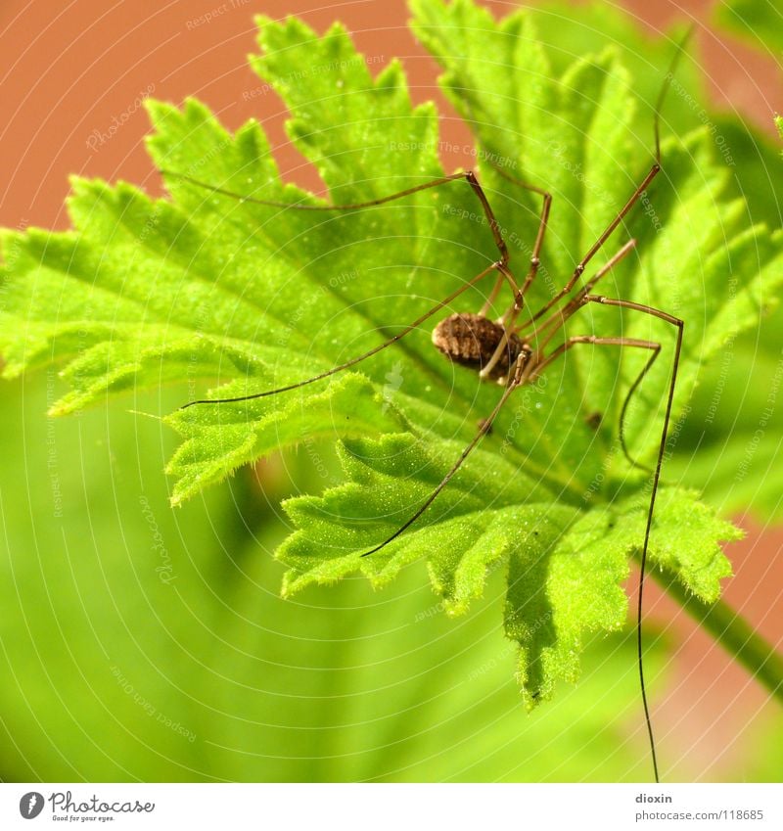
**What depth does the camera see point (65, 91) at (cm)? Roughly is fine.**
~8 centimetres

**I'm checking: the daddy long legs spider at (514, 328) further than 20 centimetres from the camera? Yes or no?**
No

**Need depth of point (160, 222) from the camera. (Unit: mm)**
~65 millimetres

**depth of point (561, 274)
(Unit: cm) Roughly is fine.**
~7 centimetres

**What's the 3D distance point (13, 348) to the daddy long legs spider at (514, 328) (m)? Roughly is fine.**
~0.03 metres

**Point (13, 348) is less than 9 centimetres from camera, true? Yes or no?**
Yes

